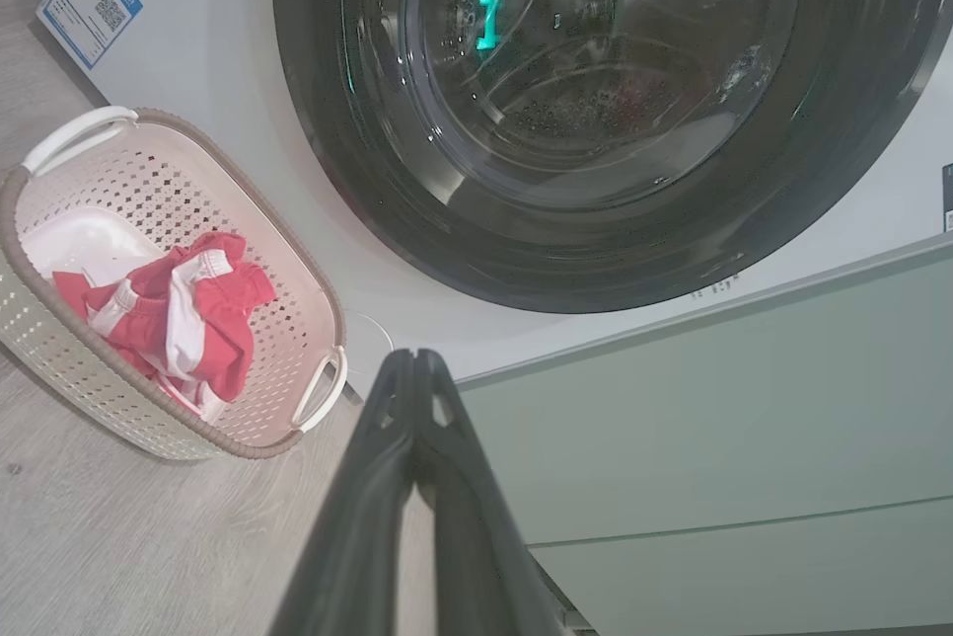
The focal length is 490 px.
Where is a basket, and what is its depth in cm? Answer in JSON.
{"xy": [127, 162], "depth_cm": 44.5}
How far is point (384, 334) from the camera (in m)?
0.65
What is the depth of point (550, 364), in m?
0.64
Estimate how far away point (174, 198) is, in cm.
50.7
